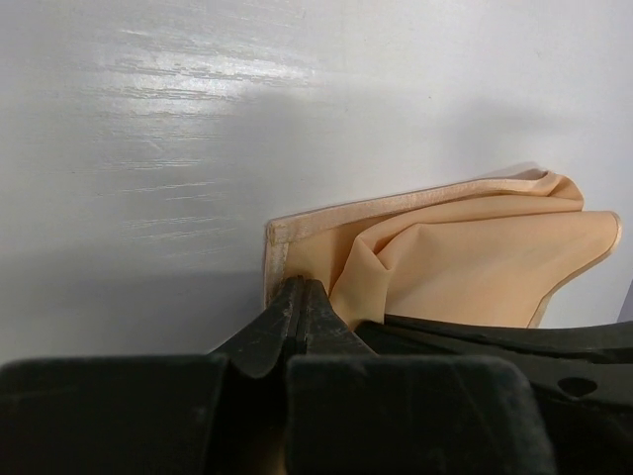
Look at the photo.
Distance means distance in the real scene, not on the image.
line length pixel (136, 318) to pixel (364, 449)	11 cm
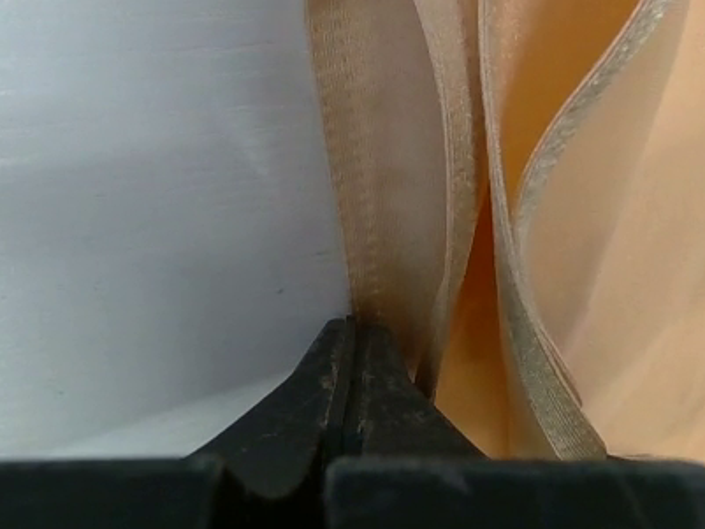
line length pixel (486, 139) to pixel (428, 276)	3 cm
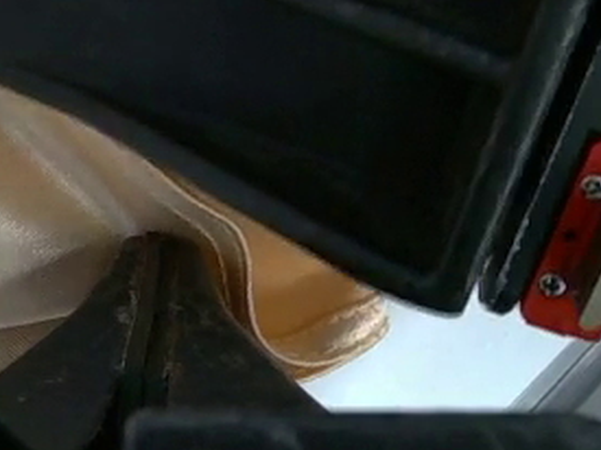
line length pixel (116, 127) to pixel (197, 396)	3 cm
